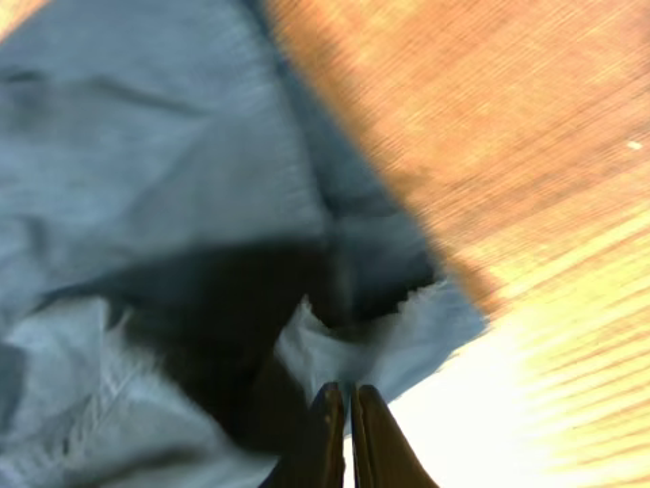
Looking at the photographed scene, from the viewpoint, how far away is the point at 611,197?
0.548 ft

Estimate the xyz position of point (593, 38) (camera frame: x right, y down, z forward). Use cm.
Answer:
(9.8, -7.5, 15.1)

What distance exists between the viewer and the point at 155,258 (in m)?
0.256

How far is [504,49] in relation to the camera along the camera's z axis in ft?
0.536

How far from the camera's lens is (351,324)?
0.216m

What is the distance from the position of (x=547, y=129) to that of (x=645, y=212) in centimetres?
5.1

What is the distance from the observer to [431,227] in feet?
0.650

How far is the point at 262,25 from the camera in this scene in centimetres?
19.3

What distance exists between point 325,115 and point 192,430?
199mm

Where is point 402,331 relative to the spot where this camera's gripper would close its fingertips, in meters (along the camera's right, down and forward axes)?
(0.031, 0.007, 0.112)

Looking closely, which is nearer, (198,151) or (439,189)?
(439,189)

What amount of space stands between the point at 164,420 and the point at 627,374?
252 mm

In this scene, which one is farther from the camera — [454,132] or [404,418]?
[404,418]

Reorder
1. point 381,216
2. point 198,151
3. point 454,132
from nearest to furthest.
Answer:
point 454,132 < point 381,216 < point 198,151

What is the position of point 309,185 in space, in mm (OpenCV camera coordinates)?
(-7, -28, 208)

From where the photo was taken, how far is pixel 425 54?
174mm

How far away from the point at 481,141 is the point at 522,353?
0.337 ft

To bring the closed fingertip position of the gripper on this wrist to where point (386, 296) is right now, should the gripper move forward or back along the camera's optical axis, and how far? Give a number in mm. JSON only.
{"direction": "forward", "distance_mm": 118}

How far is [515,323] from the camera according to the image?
0.200 m

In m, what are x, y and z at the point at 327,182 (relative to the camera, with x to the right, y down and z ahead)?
(0.001, -0.029, 0.206)

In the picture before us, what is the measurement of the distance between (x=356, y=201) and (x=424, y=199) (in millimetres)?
31

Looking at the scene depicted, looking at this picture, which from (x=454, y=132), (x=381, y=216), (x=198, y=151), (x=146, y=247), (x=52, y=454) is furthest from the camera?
(x=52, y=454)

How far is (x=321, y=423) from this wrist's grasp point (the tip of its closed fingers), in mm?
24

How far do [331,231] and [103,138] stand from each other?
13.3 centimetres

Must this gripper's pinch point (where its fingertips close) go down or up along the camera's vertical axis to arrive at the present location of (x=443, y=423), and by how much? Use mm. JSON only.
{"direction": "down", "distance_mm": 63}

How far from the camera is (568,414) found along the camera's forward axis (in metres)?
0.207

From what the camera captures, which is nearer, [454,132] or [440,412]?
[454,132]
